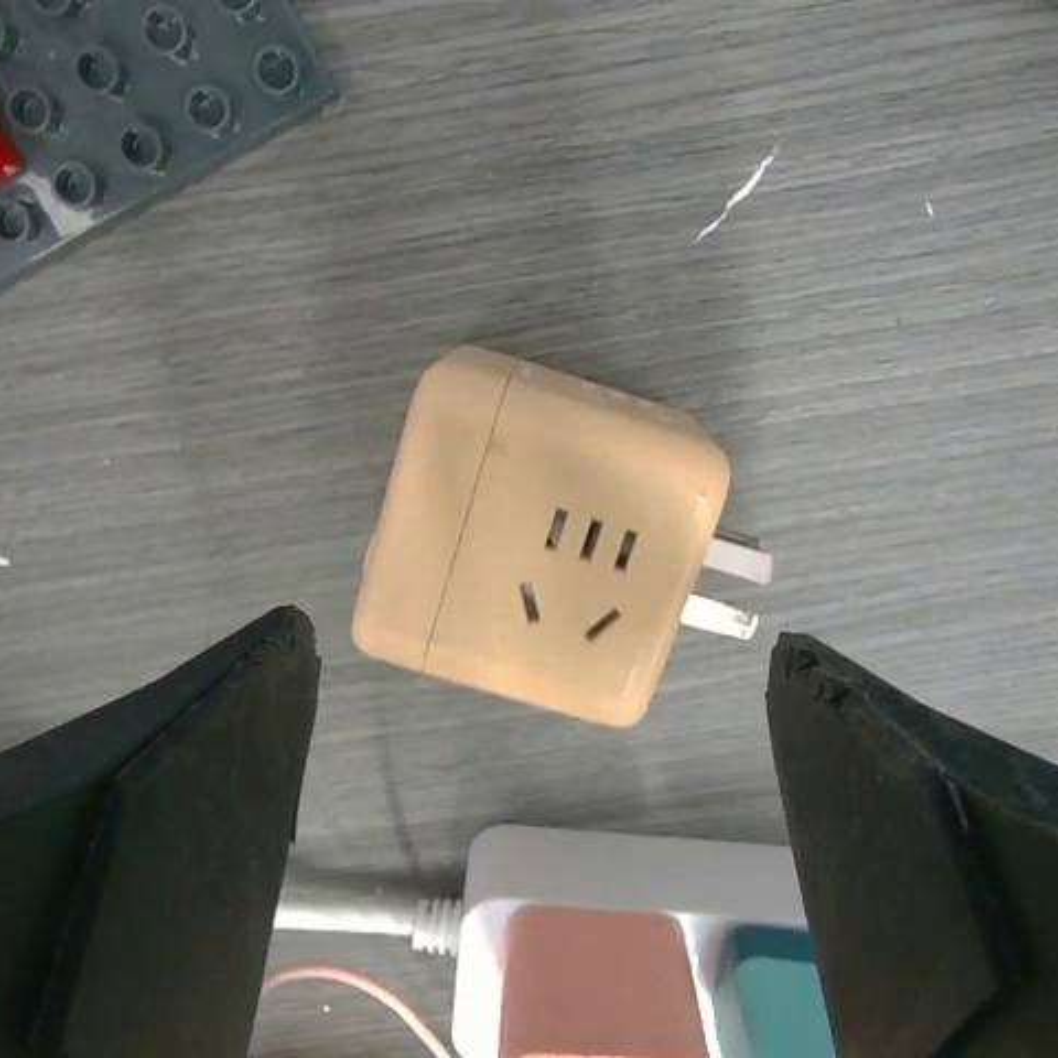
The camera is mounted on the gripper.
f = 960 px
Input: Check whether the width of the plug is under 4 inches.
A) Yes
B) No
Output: A
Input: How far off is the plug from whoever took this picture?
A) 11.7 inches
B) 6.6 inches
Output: B
